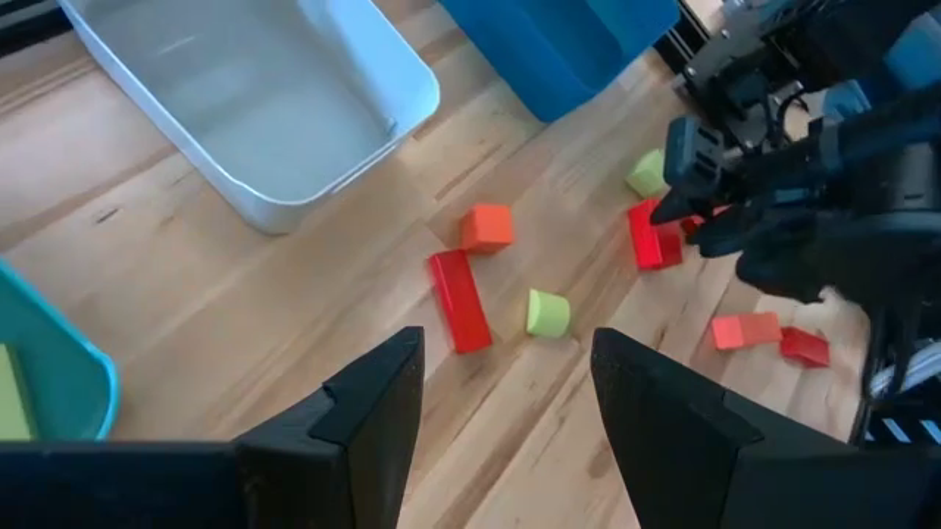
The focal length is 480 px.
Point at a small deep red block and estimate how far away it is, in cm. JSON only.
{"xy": [459, 300], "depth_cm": 34.7}
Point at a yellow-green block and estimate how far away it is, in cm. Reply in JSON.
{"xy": [550, 310], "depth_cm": 37.4}
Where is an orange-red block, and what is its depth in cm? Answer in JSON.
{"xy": [746, 329], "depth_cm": 45.0}
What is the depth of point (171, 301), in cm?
28.0
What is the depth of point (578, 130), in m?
0.46
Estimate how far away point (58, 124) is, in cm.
27.8
